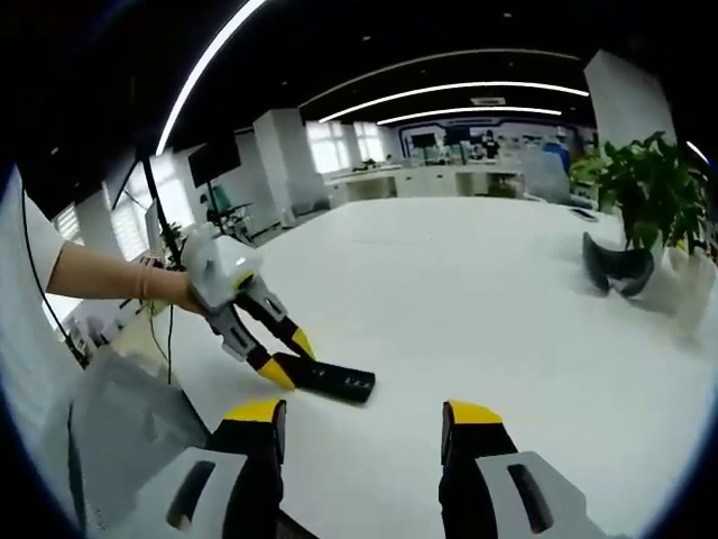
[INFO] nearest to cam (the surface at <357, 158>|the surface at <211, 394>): The surface at <211, 394>
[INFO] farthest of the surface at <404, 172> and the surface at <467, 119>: The surface at <467, 119>
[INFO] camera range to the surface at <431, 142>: 3.61 meters
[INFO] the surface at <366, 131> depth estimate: 4.21 meters
